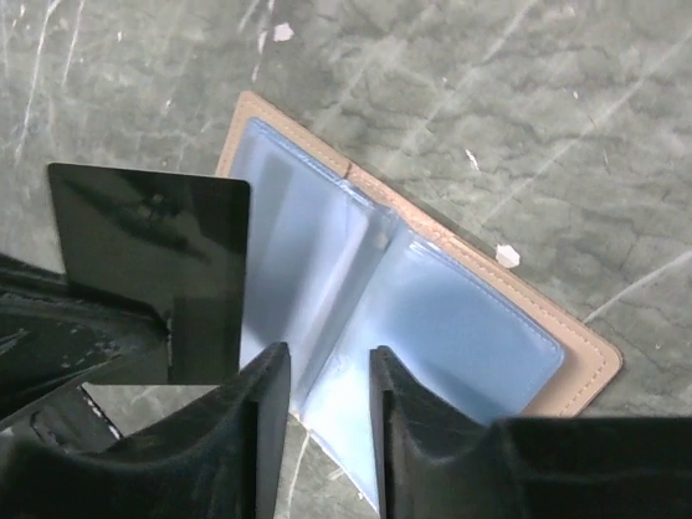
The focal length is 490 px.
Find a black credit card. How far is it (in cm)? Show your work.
Location: (147, 255)
Opposite edges: (64, 270), (244, 280)
Apparent span = sqrt((244 - 64)^2 + (280 - 270)^2) = 180 px
True span: about 5.3 cm
Depth = focal length * true span / apparent span = 490 * 5.3 / 180 = 14.4 cm
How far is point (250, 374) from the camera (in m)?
0.114
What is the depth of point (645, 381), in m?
0.127
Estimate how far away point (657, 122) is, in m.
0.114
